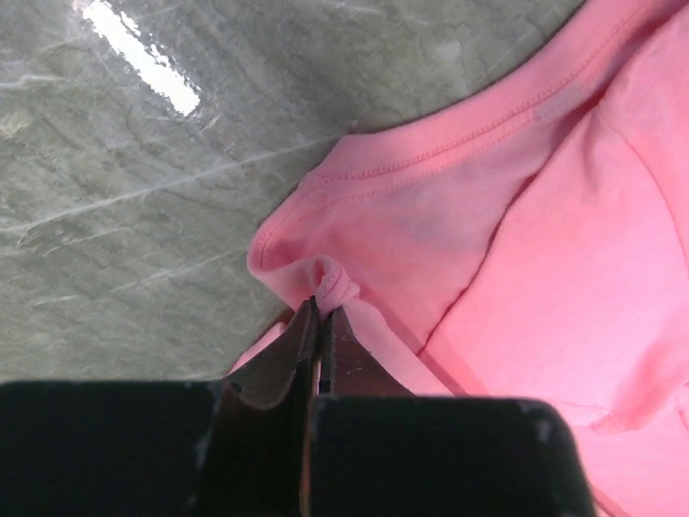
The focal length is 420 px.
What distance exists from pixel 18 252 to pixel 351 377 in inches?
6.05

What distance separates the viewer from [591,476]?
1.127 feet

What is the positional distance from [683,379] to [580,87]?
0.208 meters

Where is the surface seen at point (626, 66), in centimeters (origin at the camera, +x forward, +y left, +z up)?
(14.6, -9.9, 6.8)

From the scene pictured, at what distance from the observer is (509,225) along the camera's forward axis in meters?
0.181

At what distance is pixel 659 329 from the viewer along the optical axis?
23.6cm

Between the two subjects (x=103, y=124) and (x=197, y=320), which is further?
(x=197, y=320)

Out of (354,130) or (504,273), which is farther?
(504,273)

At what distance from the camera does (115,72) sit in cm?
13.1

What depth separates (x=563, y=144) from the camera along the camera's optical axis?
0.161 m

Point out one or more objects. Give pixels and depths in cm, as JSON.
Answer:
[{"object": "pinched pink cloth", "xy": [335, 285], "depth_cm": 16.2}]

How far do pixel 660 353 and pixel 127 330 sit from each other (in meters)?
0.293

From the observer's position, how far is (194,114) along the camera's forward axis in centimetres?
14.2

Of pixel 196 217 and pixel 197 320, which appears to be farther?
pixel 197 320

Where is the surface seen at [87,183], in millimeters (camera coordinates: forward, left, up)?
(151, 92, 28)

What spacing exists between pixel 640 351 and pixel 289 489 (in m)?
0.258

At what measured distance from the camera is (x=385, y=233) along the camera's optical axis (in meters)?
0.176

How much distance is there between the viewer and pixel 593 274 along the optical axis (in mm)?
206
